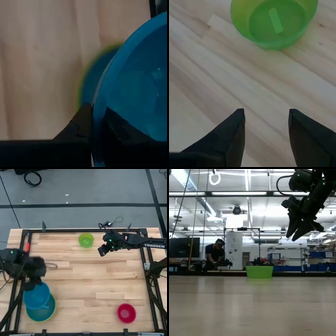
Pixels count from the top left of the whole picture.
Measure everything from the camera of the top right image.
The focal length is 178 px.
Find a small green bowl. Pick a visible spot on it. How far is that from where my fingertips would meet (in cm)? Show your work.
Where the fingertips would meet: pixel (267, 114), depth ≈ 10.9 cm
Small green bowl: pixel (273, 13), depth ≈ 28.2 cm
Forward = object depth - fingertip depth = 28.2 - 10.9 = 17.3 cm
Right of the fingertips ≈ 2.7 cm
Down from the fingertips ≈ -13.3 cm
Total distance = √(forward² + right² + down²) = √(17.3² + 2.7² + (-13.3)²) = 22.0 cm
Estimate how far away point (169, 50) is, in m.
0.32
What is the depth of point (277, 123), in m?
0.24
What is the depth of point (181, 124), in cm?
27.7
